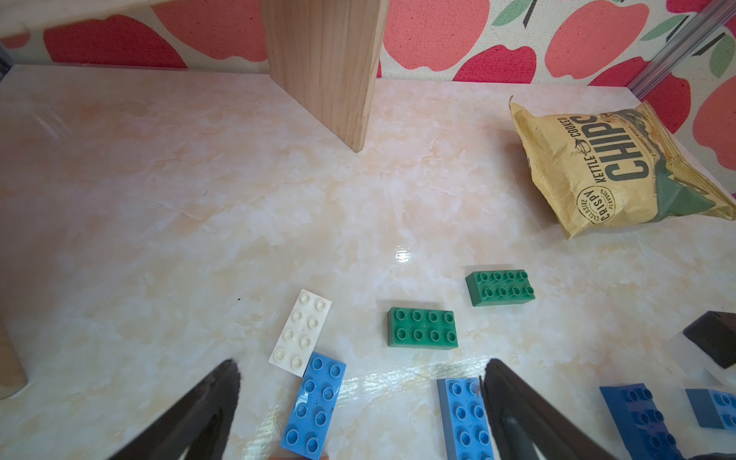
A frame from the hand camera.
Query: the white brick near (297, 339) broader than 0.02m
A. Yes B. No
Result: A.
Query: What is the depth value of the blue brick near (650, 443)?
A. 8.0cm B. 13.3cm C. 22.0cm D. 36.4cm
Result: C.
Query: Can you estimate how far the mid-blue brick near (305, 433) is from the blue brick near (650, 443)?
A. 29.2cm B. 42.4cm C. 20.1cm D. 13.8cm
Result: A.
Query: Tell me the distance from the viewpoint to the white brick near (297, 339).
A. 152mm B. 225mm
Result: B.
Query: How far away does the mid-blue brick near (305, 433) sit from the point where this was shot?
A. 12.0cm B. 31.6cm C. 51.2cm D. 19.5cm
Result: D.
